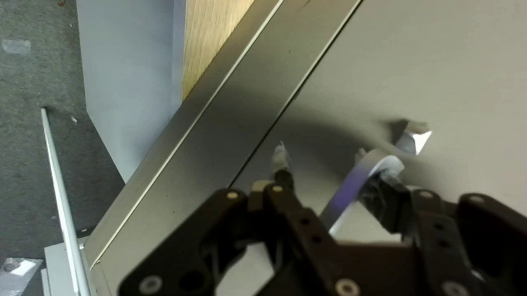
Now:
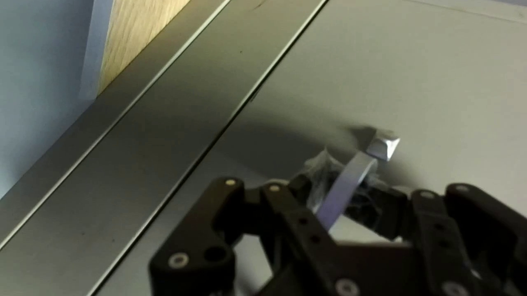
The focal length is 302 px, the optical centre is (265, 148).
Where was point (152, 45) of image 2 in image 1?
[220, 52]
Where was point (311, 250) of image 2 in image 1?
on the gripper
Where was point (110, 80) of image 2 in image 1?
[191, 88]
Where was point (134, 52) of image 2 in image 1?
[207, 61]
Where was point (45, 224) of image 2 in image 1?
[150, 204]
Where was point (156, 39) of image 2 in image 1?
[224, 47]
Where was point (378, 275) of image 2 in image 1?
on the gripper
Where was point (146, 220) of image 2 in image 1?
hidden
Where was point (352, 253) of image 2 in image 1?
on the gripper
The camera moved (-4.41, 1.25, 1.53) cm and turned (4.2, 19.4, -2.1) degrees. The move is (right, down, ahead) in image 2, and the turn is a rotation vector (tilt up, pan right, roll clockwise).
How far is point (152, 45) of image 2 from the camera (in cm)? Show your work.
In image 1: (220, 52)
Lens distortion: small
Corrected for the turn = (220, 52) rotated by (-4.2, -19.4, 2.1) degrees = (111, 63)
Parallax in x = 111 - 152 = -41 px
Pixels from centre = 111 - 265 = -154 px
Depth = (focal length × move right - pixels from centre × move ahead) / parallax = (302 × (-4.41) - (-154) × 1.53) / (-41) = (-1331.82 - (-235.62)) / (-41) = -1096.2 / (-41) = 26.7 cm
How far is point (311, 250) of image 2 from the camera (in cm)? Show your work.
In image 1: it moves with the camera, so can't triangulate
Depth ≈ 8.4 cm
